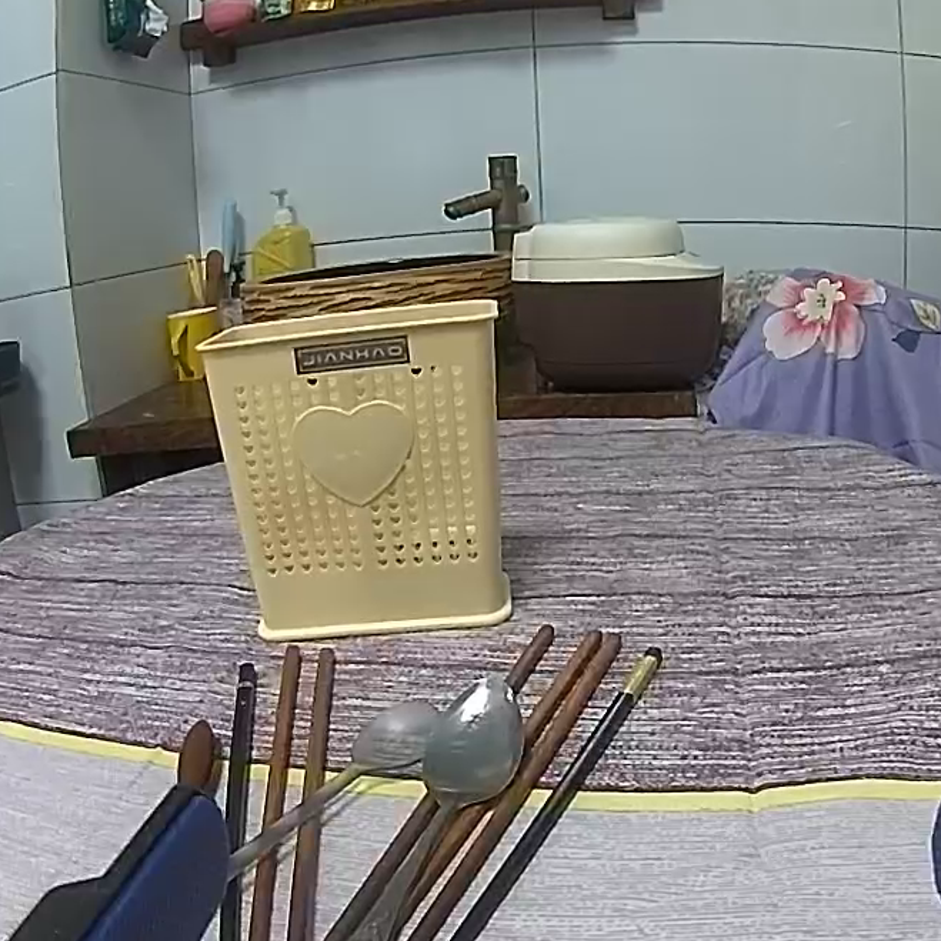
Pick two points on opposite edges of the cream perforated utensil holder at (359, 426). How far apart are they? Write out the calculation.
True span ≈ 13.2 cm
Opposite edges: (231, 481), (497, 462)
Apparent span = √((497 − 231)² + (481 − 462)²) = 267 px
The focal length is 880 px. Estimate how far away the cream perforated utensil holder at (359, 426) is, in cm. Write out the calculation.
Distance = focal length × true span / apparent span = 880 × 13.2 / 267 = 43.5 cm
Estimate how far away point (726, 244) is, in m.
1.352
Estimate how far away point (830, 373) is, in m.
0.908
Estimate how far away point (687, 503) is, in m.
0.592
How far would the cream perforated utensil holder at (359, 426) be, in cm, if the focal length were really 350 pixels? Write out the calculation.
Distance = focal length × true span / apparent span = 350 × 13.2 / 267 = 17.3 cm
